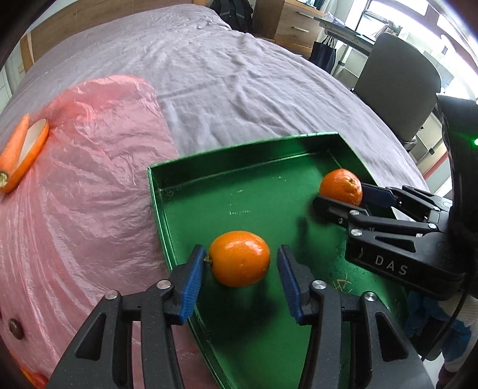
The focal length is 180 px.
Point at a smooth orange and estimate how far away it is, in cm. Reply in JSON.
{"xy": [239, 255], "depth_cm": 10.4}
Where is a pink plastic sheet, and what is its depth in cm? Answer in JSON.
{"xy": [95, 250], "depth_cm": 11.4}
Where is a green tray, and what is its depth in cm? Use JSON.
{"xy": [259, 188], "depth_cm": 17.6}
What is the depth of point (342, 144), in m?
0.195
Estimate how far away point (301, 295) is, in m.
0.071
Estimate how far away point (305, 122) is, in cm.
23.8
